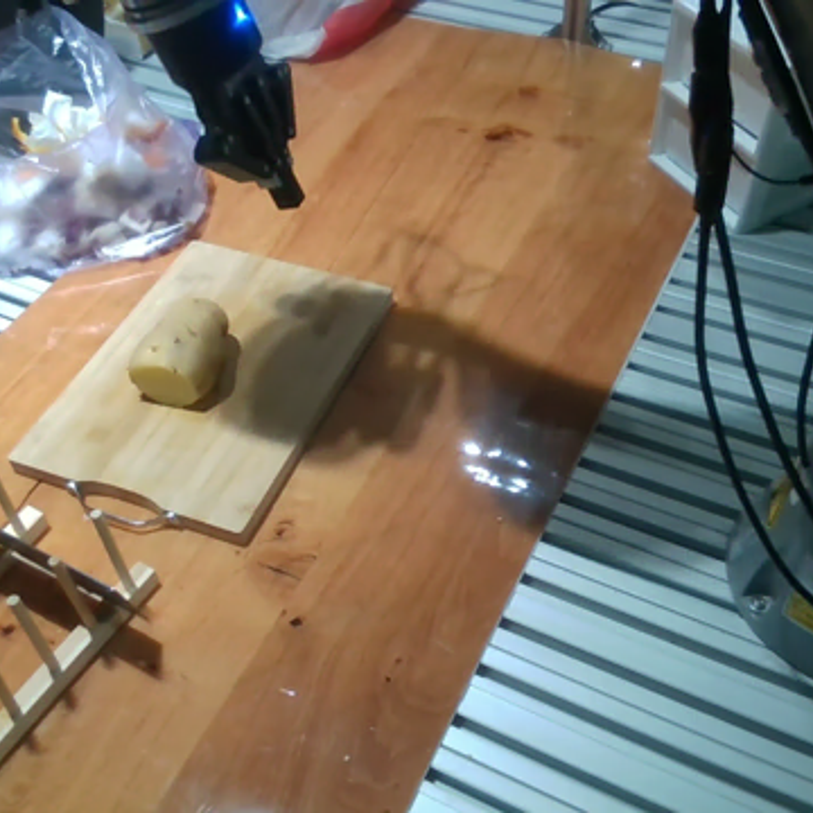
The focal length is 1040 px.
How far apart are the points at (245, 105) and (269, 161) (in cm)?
5.2
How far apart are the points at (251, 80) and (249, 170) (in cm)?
6.8
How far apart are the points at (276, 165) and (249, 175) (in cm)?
3.3
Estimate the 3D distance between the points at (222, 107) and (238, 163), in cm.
4.1
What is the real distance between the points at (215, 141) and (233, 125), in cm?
2.0
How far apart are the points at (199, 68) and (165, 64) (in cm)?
3.0
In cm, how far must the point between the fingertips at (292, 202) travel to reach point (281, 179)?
3.2
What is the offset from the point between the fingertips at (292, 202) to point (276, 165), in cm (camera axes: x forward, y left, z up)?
-3.9, 0.8, 2.0
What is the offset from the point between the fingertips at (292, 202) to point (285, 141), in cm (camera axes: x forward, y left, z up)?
-2.9, 0.2, 4.2
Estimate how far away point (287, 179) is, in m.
0.83
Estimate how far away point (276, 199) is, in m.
0.83
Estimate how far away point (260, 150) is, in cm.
79.1
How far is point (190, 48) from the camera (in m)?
0.72
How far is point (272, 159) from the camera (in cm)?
80.3
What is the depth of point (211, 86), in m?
0.74
